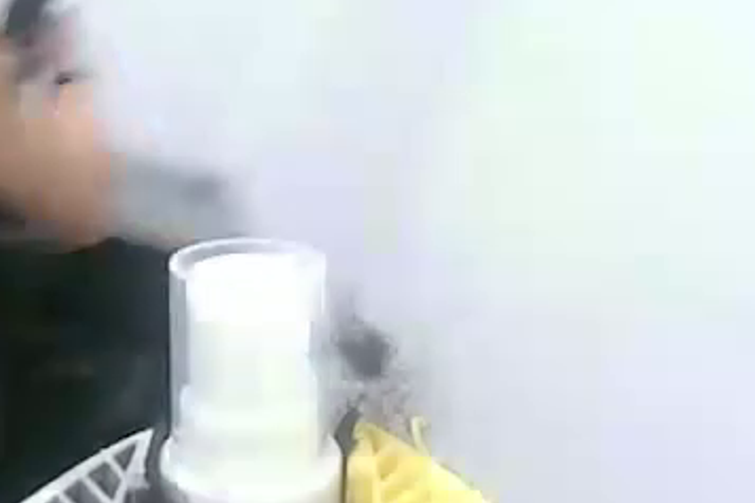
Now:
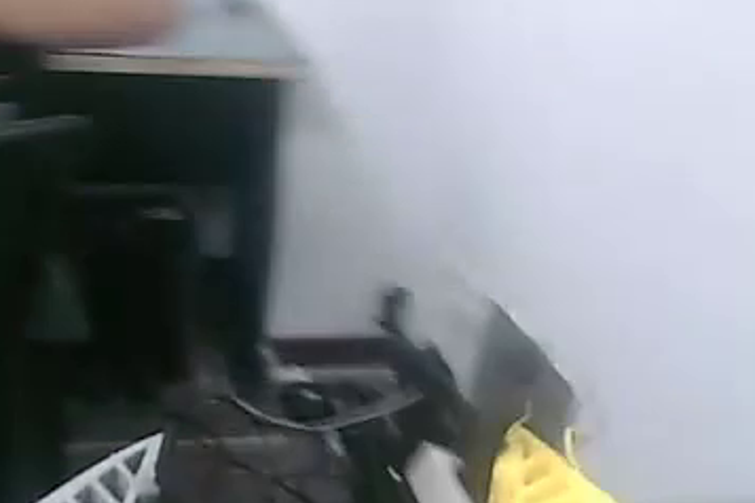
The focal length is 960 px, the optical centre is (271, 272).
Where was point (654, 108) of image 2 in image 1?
[549, 356]
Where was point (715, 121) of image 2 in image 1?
[600, 375]
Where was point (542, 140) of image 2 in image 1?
[448, 370]
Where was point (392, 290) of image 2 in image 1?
hidden
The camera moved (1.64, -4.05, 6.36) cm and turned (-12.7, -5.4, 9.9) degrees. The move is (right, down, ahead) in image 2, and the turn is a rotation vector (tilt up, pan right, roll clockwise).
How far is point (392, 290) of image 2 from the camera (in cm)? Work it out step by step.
Same point in image 1: hidden, so can't triangulate
Estimated depth ≈ 175.3 cm
